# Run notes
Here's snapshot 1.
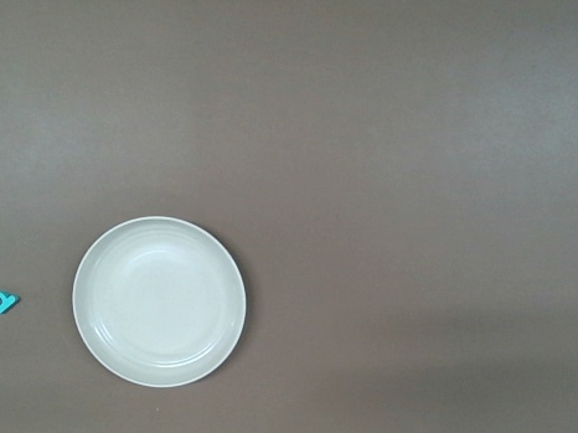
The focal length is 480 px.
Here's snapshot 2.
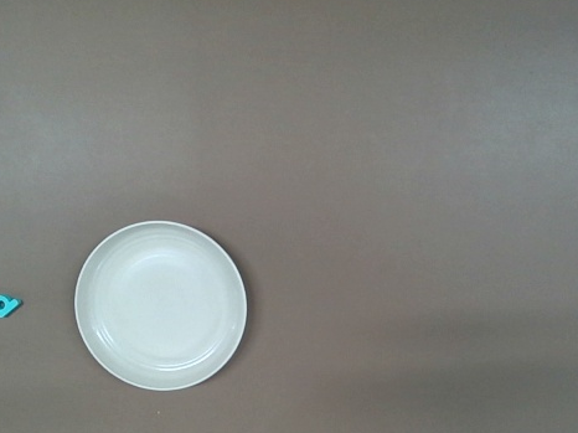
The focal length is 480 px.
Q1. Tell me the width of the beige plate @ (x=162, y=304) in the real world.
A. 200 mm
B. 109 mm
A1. A.

